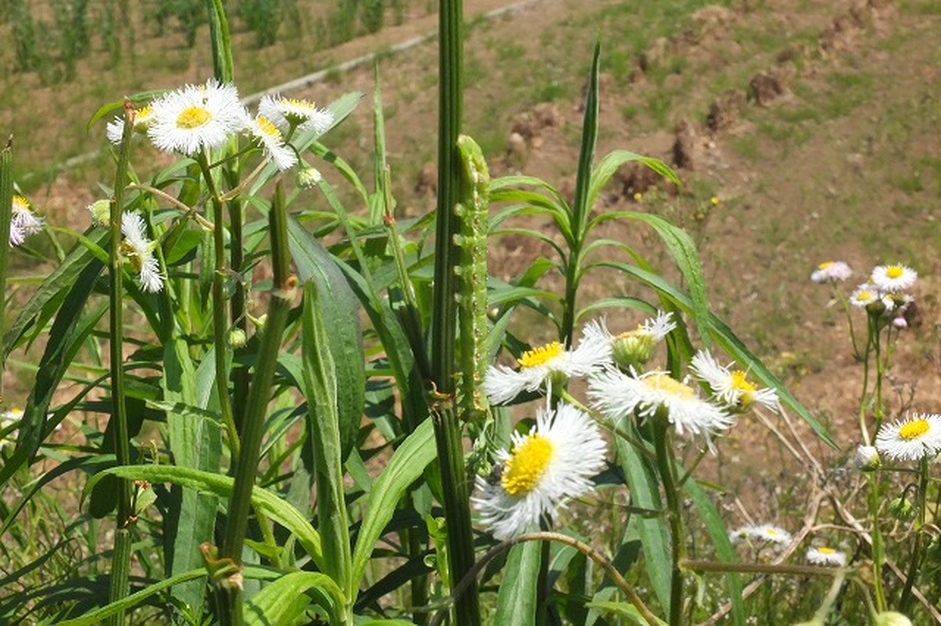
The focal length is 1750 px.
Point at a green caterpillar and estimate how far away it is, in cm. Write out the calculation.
Pixel: (472, 279)
Edge pixels: (466, 135), (472, 423)
Size in pixels = √((472 − 466)² + (423 − 135)²) = 288 px
Physical size ≈ 4.5 cm
Depth = focal length × physical size ÷ size in pixels = 1750 × 4.5 ÷ 288 = 27.3 cm
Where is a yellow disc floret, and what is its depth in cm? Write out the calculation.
Pixel: (527, 465)
Edge pixels: (507, 493), (544, 438)
Size in pixels = √((544 − 507)² + (493 − 438)²) = 66 px
Physical size ≈ 1.1 cm
Depth = focal length × physical size ÷ size in pixels = 1750 × 1.1 ÷ 66 = 29.2 cm
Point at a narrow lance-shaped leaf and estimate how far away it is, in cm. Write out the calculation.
Pixel: (327, 441)
Edge pixels: (309, 282), (347, 594)
Size in pixels = √((347 − 309)² + (594 − 282)²) = 314 px
Physical size ≈ 5.4 cm
Depth = focal length × physical size ÷ size in pixels = 1750 × 5.4 ÷ 314 = 30.1 cm
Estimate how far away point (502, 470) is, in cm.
30.2
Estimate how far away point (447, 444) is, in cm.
27.4
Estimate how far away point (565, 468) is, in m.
0.293
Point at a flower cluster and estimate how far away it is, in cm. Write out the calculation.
Pixel: (607, 404)
Edge pixels: (478, 481), (710, 357)
Size in pixels = √((710 − 478)² + (481 − 357)²) = 263 px
Physical size ≈ 4.7 cm
Depth = focal length × physical size ÷ size in pixels = 1750 × 4.7 ÷ 263 = 31.3 cm
